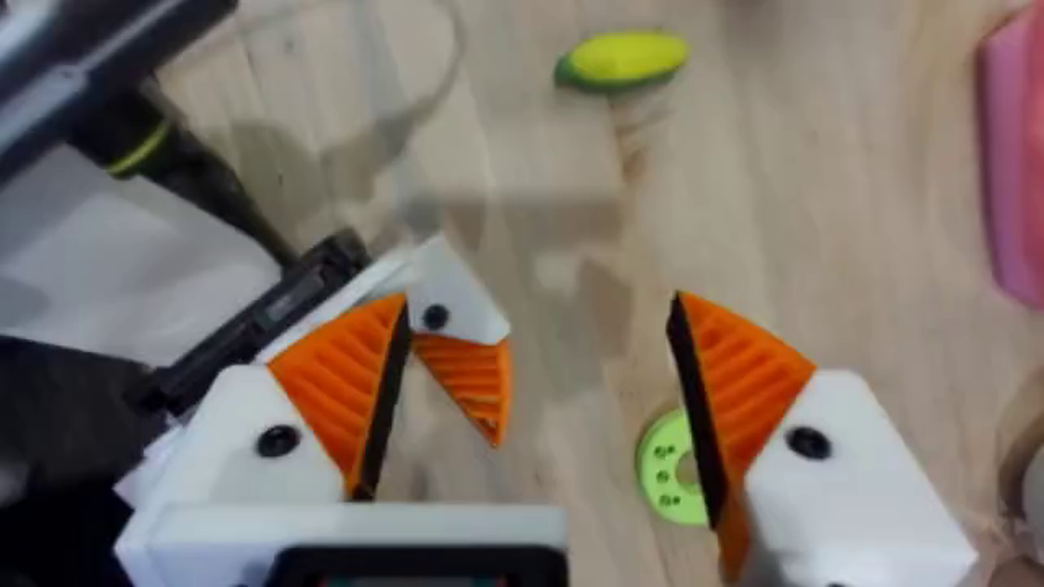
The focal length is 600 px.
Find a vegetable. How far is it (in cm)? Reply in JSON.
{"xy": [620, 61], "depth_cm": 39.3}
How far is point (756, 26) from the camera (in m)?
0.428
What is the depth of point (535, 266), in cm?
43.7
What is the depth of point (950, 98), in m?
0.453
